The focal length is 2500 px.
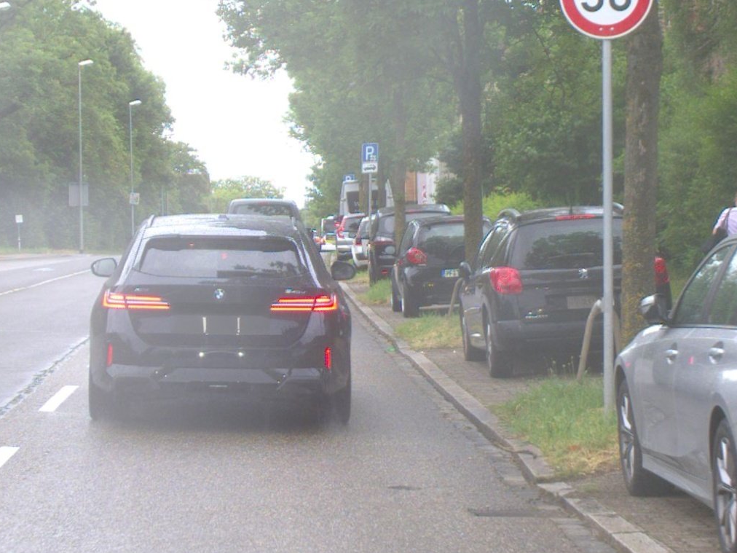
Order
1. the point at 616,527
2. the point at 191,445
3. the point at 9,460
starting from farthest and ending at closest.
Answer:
1. the point at 191,445
2. the point at 9,460
3. the point at 616,527

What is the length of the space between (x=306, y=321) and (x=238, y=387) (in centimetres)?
64

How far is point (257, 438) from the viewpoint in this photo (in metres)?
16.9

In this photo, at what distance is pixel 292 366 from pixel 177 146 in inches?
65.8

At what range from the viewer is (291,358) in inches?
660

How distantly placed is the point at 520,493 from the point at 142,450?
3.05m

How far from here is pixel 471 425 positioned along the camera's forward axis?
18.4 meters

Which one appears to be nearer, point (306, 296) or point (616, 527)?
point (616, 527)

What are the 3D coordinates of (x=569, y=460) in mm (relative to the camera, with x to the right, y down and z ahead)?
(1223, 1113, 15331)

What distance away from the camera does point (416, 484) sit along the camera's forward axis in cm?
1456

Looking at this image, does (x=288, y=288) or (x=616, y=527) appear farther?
(x=288, y=288)

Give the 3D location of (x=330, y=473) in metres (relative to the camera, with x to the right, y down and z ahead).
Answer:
(-0.23, 1.16, 14.79)

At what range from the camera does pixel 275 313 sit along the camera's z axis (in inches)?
665

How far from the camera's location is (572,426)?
53.2ft

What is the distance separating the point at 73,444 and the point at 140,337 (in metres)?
0.85

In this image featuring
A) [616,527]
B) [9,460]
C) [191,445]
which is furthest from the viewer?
[191,445]

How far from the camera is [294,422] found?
18.4 m

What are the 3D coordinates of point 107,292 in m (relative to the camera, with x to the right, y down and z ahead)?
(-1.76, 0.11, 16.80)

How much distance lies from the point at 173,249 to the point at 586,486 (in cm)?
391

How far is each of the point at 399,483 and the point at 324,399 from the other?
8.49ft

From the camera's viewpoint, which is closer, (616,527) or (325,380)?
(616,527)

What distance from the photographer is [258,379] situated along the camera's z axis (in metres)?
16.8

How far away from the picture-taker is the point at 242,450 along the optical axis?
16478mm
